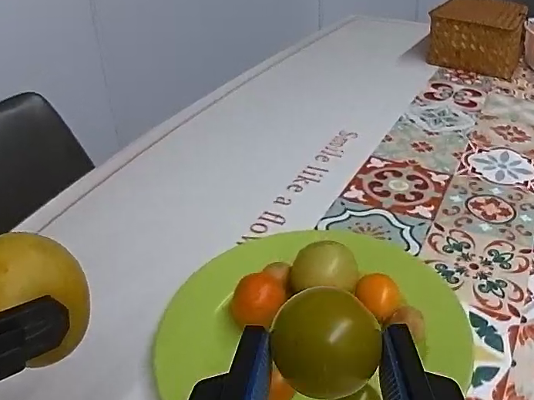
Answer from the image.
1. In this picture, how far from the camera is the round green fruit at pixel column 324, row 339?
The distance from the camera to the round green fruit at pixel column 324, row 339 is 11.3 cm.
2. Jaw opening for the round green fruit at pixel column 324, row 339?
Side to side, the width of the round green fruit at pixel column 324, row 339 is about 2.9 cm.
